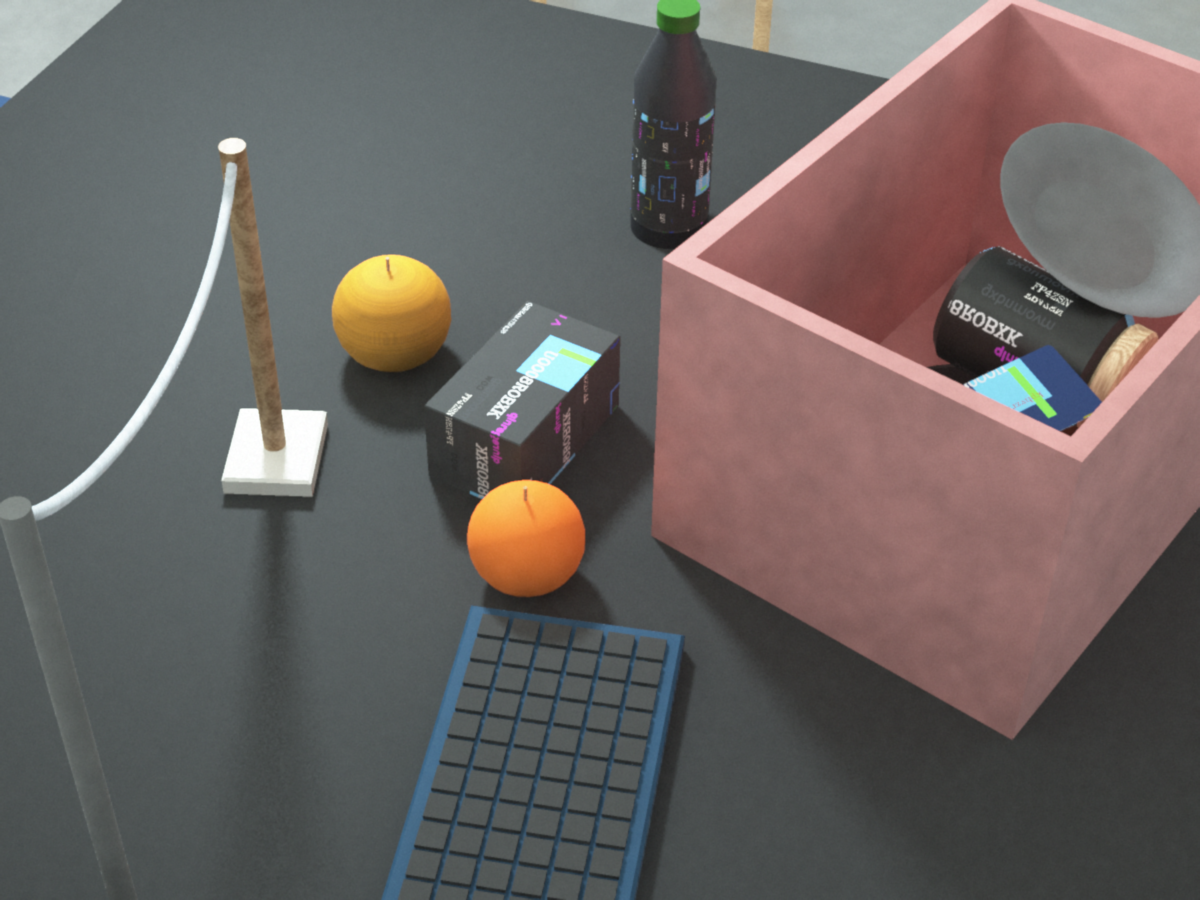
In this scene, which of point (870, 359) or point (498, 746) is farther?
point (498, 746)

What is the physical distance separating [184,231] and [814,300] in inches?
19.82

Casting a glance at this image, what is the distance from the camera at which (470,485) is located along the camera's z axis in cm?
124.3

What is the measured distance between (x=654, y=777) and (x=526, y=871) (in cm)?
9.5

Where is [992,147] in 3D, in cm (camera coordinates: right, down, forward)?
(27.5, -21.2, 135.4)

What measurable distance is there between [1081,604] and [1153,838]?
13.4cm

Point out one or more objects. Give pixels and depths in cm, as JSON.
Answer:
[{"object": "box", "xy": [523, 402], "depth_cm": 122.1}, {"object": "plate", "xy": [1104, 218], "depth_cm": 118.7}]

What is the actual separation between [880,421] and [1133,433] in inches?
5.20

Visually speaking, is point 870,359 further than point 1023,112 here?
No

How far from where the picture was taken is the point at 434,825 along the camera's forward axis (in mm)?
1040

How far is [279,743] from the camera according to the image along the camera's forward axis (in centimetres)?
110.1

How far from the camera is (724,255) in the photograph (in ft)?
3.619

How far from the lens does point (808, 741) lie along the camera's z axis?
1106 mm

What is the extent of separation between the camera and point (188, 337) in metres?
1.004

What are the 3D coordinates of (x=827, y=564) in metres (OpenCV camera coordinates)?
(0.133, 0.067, 1.128)

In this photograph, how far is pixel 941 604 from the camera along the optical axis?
3.554ft

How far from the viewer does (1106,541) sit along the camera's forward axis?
1.078 metres
